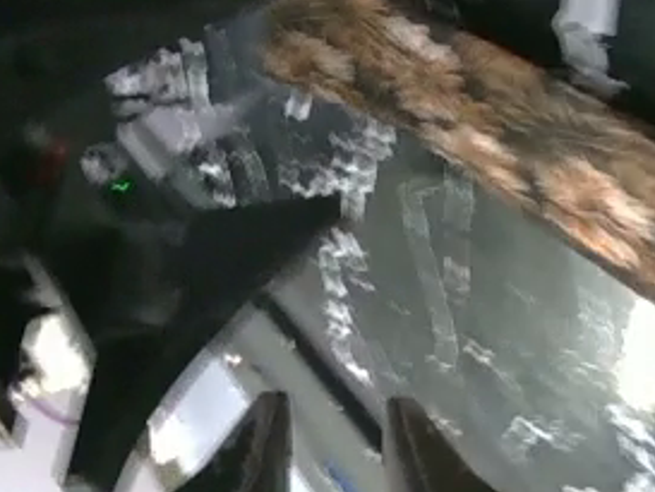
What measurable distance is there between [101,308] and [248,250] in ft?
0.154

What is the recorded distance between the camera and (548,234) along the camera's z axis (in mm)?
239

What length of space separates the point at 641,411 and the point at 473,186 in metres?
0.076

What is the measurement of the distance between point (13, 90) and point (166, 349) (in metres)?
0.101

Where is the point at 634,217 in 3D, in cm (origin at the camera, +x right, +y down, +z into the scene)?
(6.3, -0.6, 19.0)

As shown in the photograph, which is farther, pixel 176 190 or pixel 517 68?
pixel 176 190

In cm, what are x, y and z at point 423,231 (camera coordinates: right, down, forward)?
(3.1, -0.4, 30.4)

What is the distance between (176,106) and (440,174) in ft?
0.880

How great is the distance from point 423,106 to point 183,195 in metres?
0.357

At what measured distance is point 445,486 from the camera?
10.2 centimetres

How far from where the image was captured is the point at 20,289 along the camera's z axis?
0.876 ft

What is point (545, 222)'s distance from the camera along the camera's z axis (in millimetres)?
221

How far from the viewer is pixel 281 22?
26.8 cm

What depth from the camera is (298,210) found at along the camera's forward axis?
29.6 centimetres

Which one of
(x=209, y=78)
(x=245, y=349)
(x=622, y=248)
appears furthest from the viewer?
(x=245, y=349)

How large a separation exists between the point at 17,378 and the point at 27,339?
1.4 centimetres

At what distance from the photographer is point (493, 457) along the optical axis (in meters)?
0.322

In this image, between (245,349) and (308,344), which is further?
(245,349)

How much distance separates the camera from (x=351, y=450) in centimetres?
46.5

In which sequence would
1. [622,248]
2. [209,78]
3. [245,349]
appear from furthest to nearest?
[245,349]
[209,78]
[622,248]

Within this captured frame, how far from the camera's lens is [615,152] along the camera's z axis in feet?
0.624

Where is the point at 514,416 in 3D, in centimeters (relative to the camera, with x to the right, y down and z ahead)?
(5.9, 5.4, 29.5)

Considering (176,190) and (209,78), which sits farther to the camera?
(176,190)
